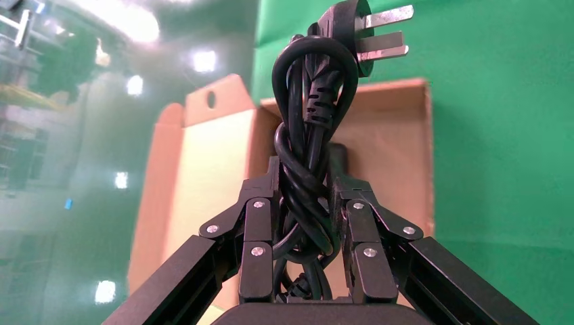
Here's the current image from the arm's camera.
Point (522,204) lies at roughly 23.7 centimeters from the camera.
Measured point to point, point (522,204) and point (200,36) are 46.2 centimeters apart.
Of point (200,36) and point (363,170), the one with the larger depth is point (200,36).
Measured in 3D, the distance from point (417,267) to point (363,170) is 21.0 centimeters.
